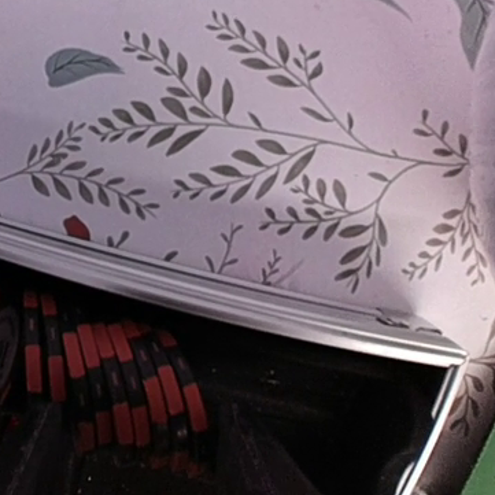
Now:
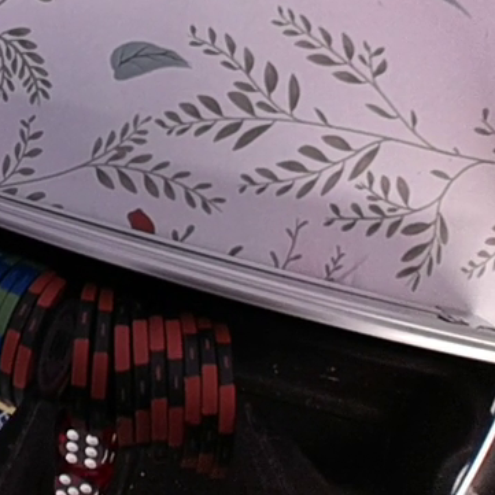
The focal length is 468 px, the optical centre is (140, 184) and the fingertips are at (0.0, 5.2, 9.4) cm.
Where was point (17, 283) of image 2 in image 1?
out of view
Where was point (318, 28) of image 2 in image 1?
[253, 31]
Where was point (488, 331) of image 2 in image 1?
[429, 333]
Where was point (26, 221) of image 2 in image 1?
out of view
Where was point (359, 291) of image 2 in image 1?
[298, 295]
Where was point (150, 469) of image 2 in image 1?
[95, 473]
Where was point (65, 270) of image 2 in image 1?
out of view
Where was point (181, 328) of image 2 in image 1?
[125, 333]
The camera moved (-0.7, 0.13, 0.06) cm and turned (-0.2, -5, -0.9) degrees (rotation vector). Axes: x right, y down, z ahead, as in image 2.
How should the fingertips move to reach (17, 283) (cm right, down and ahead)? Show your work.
Same point in image 1: out of view, so can't triangulate
Depth ≈ 10.7 cm
Right of the camera = (x - centre x) × depth / focal length = (17 - 140) × 10.7 / 468 = -2.8 cm
Down from the camera = (y - centre y) × depth / focal length = (283 - 184) × 10.7 / 468 = 2.3 cm
From the fingertips = (right, down, depth) - fingertips = (-2.8, 2.3, 10.7) - (0.0, 5.2, 9.4) = (-2.8, -2.9, 1.3) cm
Between the fingers? no
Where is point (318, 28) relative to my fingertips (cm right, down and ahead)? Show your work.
Same point in image 1: (253, 31)
Lens distortion: too large to triangulate
Depth ≈ 12.0 cm
Right of the camera ≈ 5.0 cm
Down from the camera ≈ -4.4 cm
From the fingertips = (right, down, depth) - fingertips = (5.0, -4.4, 12.0) - (0.0, 5.2, 9.4) = (5.0, -9.6, 2.6) cm
Between the fingers? no
